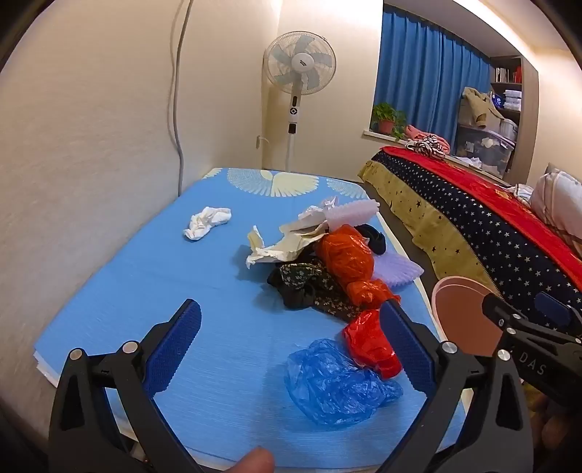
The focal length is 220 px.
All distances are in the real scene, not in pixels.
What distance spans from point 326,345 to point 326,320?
51 millimetres

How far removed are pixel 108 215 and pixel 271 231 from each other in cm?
27.8

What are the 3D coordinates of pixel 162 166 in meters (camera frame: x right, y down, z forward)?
(-0.261, -0.144, 0.385)

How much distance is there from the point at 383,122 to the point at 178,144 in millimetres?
1838

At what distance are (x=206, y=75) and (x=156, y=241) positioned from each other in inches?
18.00

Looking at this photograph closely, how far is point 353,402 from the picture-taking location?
0.127 m

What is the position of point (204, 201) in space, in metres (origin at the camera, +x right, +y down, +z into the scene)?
(-0.190, -0.081, 0.465)

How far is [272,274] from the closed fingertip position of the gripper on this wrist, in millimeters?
141

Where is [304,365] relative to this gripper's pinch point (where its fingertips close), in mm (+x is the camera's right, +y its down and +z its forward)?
(11, 67, 28)

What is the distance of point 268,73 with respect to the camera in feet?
3.583

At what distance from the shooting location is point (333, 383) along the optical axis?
14.3cm

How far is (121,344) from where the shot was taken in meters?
0.160

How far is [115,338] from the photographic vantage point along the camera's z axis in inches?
6.39

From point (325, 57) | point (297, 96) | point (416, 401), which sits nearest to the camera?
point (416, 401)

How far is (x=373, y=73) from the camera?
1281 millimetres

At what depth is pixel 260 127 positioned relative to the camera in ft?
4.430

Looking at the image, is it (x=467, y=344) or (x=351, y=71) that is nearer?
(x=467, y=344)

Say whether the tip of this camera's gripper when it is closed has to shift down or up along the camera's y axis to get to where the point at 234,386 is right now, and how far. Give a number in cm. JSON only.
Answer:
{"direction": "down", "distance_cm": 9.3}

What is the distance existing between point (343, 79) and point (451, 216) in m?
1.380

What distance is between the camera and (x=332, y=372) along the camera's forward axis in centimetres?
15.5

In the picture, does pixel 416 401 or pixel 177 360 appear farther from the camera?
pixel 416 401

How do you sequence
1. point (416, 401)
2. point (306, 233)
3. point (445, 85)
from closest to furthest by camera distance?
point (416, 401)
point (306, 233)
point (445, 85)

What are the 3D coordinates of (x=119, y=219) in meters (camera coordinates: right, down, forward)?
(-0.274, -0.029, 0.281)

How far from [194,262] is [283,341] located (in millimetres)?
170

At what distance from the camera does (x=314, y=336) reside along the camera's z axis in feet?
0.712

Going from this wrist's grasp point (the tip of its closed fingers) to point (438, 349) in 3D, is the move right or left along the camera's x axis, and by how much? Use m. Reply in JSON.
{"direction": "right", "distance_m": 0.055}

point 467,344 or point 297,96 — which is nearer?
point 467,344
